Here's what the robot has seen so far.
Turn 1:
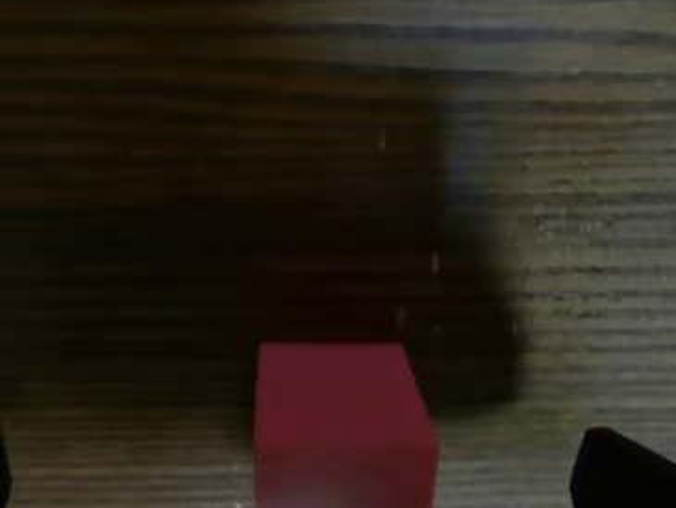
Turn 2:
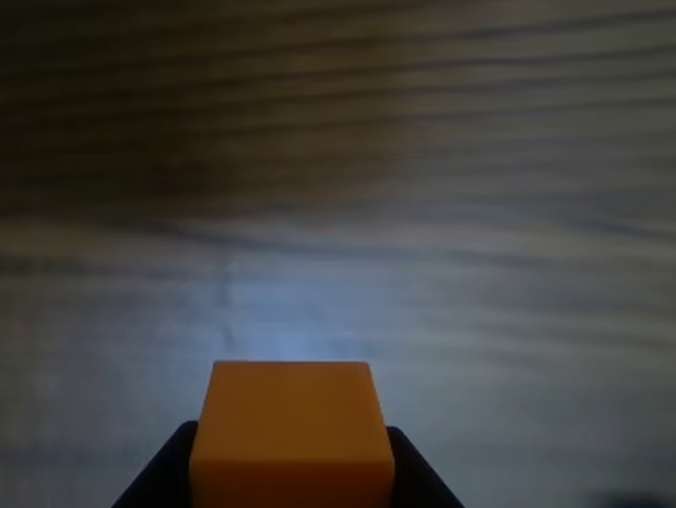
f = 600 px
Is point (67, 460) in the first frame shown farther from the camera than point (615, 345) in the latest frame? Nope.
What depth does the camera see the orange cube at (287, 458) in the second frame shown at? 0.079 metres.
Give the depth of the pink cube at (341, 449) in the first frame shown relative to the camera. 0.082 metres.
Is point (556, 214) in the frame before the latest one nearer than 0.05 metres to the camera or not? Nope.
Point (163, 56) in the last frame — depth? 0.159 metres.
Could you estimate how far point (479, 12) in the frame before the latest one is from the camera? 0.089 metres.
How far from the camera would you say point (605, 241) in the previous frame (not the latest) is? 0.104 metres.
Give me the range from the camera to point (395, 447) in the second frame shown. 0.089 metres.
